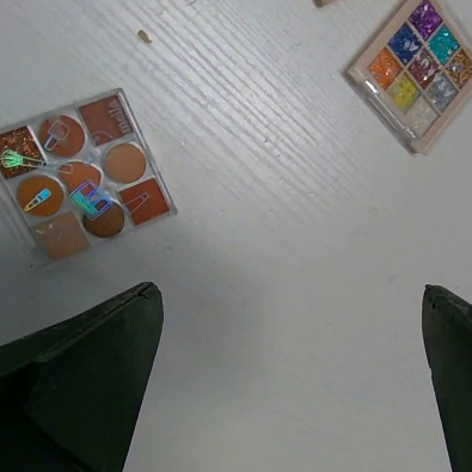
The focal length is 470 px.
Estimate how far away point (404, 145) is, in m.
0.288
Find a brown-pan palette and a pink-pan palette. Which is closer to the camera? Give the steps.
Brown-pan palette: pixel (72, 177), depth ≈ 21.9 cm
Pink-pan palette: pixel (423, 67), depth ≈ 27.4 cm
Comparison: 21.9 < 27.4
Answer: brown-pan palette
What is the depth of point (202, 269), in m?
0.257
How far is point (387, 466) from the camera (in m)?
0.344
